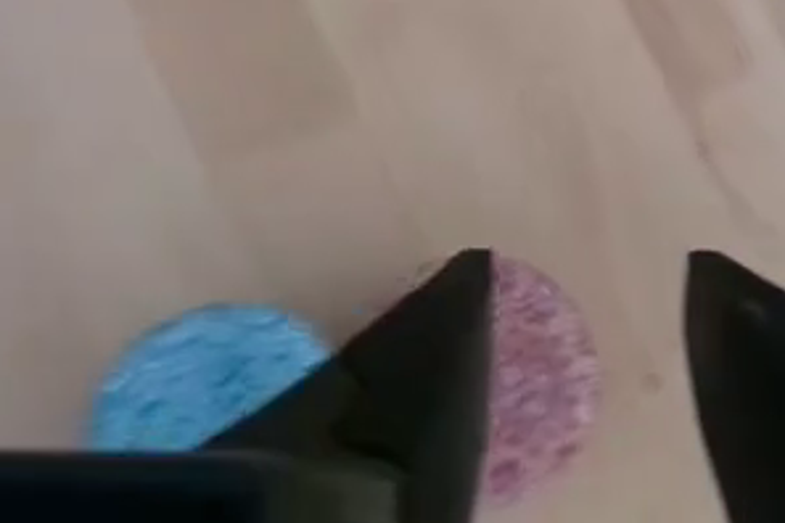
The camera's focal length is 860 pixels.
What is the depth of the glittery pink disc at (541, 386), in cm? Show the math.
True span: about 5.2 cm
Edge pixels: (537, 486), (547, 278)
Apparent span = sqrt((547 - 537)^2 + (486 - 278)^2) = 208 px
Distance = focal length * true span / apparent span = 860 * 5.2 / 208 = 21.5 cm
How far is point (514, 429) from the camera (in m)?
0.21
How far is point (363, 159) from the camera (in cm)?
25.6
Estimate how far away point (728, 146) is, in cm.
28.0
